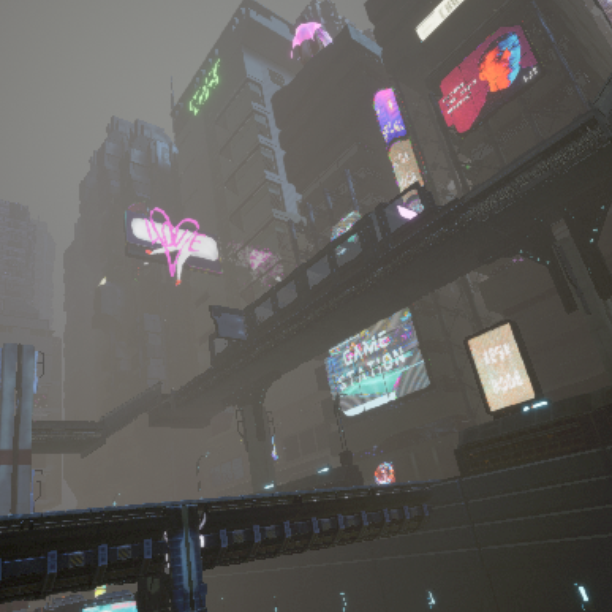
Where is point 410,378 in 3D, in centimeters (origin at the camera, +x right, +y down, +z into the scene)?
(759, 549, 3810)

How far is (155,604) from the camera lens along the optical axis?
16.0m

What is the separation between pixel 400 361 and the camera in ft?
128

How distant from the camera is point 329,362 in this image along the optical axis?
44.9 meters

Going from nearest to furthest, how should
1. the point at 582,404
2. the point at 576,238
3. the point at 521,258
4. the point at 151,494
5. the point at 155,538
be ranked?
the point at 155,538 → the point at 582,404 → the point at 576,238 → the point at 521,258 → the point at 151,494

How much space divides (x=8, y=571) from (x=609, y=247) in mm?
32594

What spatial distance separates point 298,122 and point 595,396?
42.8 meters

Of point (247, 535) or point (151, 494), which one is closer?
point (247, 535)

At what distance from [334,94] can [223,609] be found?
152 ft

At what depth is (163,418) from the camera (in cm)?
4663

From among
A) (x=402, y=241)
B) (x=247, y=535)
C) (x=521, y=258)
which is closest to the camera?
(x=247, y=535)

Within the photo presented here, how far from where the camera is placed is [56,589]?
12.8m

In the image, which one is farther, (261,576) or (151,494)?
(151,494)

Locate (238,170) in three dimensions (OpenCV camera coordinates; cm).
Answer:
(-987, -1900, 7200)

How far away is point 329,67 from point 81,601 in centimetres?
4989

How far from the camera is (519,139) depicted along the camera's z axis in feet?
119

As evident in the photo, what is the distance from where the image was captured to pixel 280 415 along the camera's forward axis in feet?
184

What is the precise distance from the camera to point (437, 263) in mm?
28429

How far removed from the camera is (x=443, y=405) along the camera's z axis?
35994mm

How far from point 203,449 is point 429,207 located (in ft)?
186

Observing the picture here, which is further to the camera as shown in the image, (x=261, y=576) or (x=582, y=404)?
(x=261, y=576)

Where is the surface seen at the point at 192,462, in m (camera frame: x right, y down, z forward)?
(-16.78, 22.91, 71.43)

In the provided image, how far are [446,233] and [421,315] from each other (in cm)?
1351
